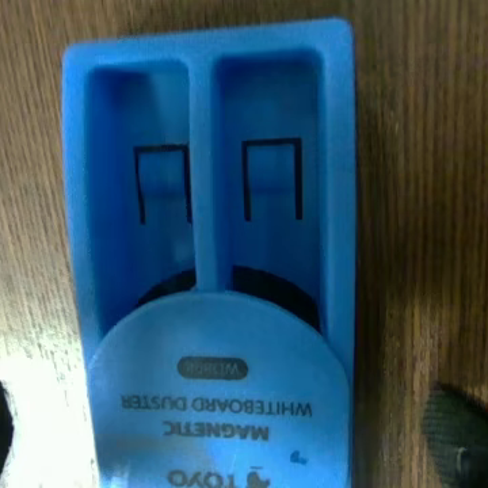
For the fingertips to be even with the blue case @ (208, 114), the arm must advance 0.7 centimeters.
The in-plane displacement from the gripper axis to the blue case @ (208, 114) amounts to 0.2 centimeters to the left and 6.0 centimeters up.
